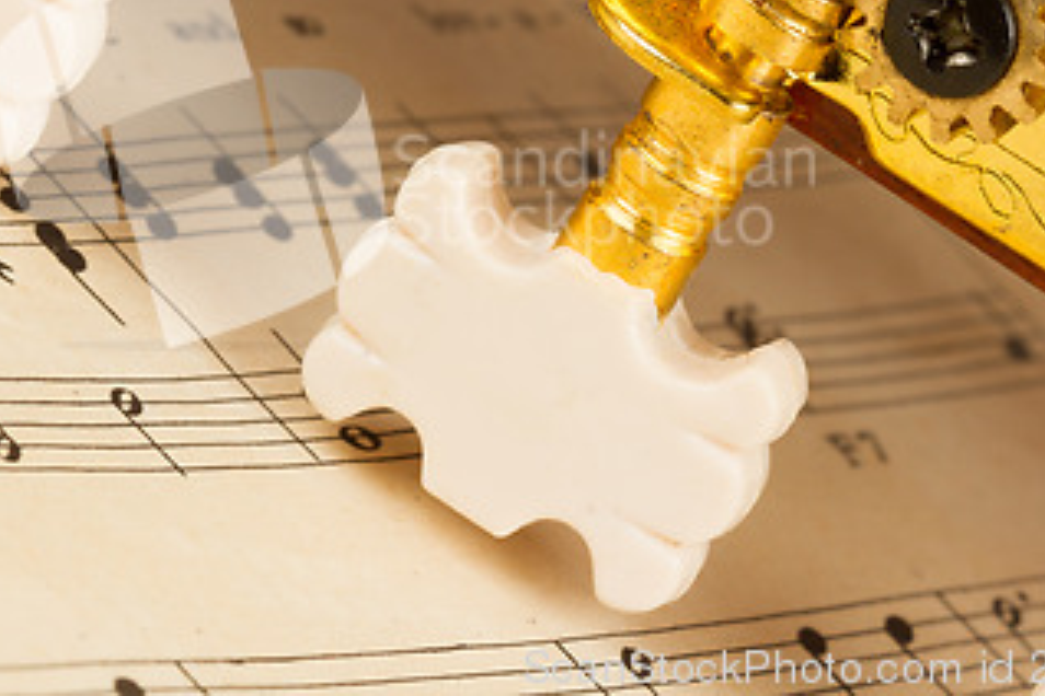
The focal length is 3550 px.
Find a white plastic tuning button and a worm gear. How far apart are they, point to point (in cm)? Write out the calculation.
White plastic tuning button: pixel (547, 382), depth ~ 16.0 cm
Worm gear: pixel (971, 18), depth ~ 15.1 cm
Gap across the image ~ 2.4 cm
Depth gap = 16.0 - 15.1 = 0.9 cm
Total distance = sqrt(gap across the image**2 + depth gap**2) = sqrt(2.4**2 + 0.9**2) = 2.6 cm
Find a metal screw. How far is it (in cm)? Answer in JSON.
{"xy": [951, 31], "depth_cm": 15.1}
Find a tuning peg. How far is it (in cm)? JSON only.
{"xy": [616, 274], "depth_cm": 15.9}
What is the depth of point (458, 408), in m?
0.162
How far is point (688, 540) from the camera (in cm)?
15.9
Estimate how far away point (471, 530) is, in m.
0.164
